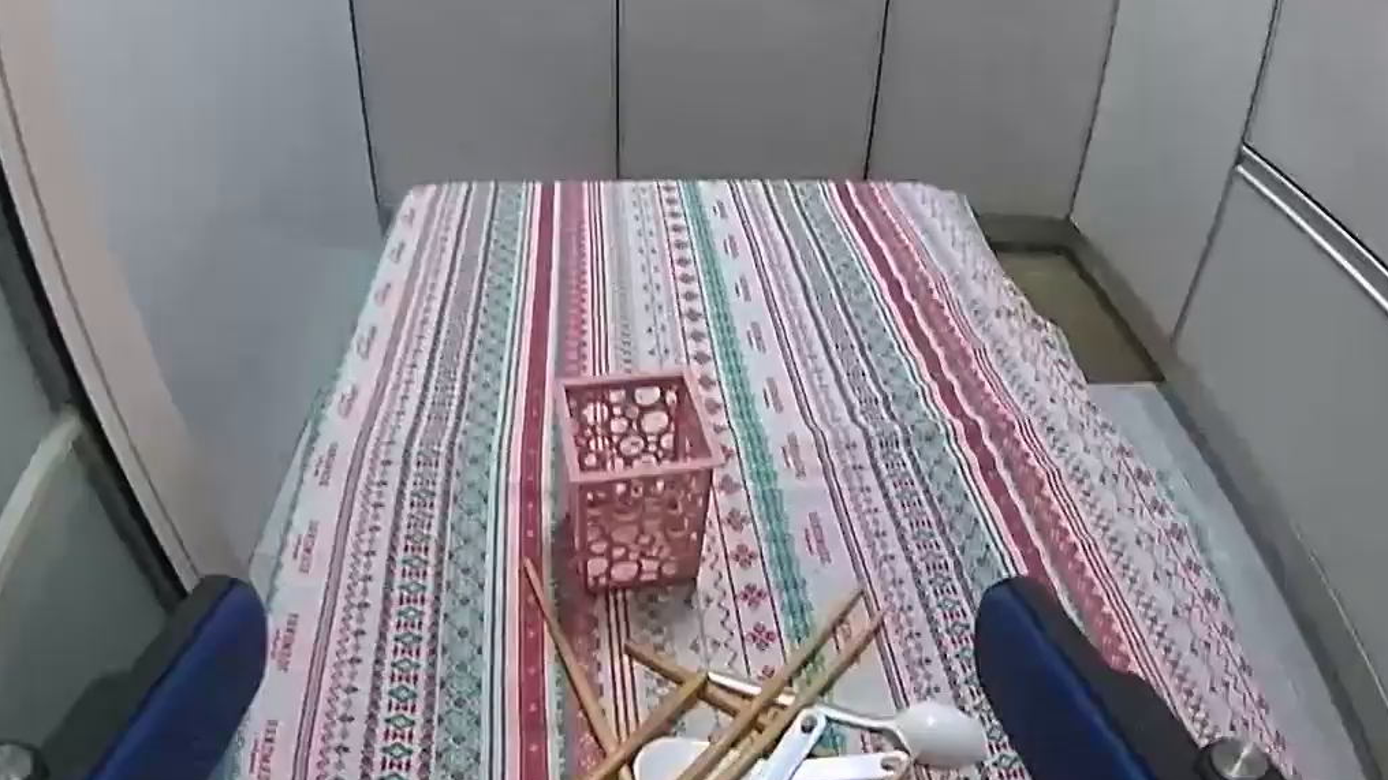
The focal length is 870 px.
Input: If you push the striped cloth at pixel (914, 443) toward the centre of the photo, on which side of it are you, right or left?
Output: Right
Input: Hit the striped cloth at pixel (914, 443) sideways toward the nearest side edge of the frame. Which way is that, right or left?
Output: Right
